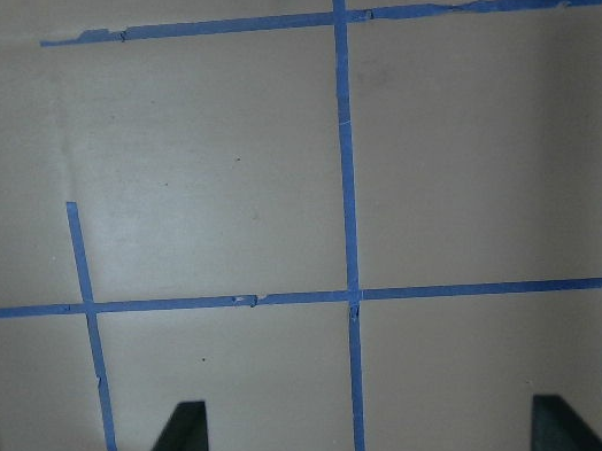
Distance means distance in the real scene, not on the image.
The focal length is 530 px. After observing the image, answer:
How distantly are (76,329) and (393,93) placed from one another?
1.195 ft

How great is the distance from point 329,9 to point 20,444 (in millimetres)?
517

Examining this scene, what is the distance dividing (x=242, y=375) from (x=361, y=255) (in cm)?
16.5

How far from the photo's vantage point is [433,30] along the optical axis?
42.4 centimetres

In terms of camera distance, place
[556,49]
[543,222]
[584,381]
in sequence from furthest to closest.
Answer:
[584,381] → [543,222] → [556,49]

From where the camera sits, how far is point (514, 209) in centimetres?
45.5

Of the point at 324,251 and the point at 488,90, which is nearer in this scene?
the point at 488,90

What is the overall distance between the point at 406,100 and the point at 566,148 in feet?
0.465

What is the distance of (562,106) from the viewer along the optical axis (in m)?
0.431

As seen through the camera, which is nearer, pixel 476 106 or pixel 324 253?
pixel 476 106

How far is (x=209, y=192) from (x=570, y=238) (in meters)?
0.319

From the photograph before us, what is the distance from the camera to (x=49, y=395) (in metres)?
0.537

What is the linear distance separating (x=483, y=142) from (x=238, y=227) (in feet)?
0.734

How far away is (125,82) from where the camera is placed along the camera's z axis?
455 mm

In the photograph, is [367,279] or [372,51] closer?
[372,51]

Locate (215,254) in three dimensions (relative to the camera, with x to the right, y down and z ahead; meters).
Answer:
(-0.077, 0.026, 0.487)

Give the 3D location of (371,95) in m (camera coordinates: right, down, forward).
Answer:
(0.059, -0.108, 0.441)

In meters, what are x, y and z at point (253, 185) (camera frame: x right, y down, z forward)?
(-0.041, -0.035, 0.468)

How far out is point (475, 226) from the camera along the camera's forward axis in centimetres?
46.2

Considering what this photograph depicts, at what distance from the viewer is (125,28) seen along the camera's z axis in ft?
1.456

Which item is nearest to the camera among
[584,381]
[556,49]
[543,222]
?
[556,49]

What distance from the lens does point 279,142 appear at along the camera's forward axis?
1.499ft

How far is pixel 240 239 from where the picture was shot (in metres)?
0.481
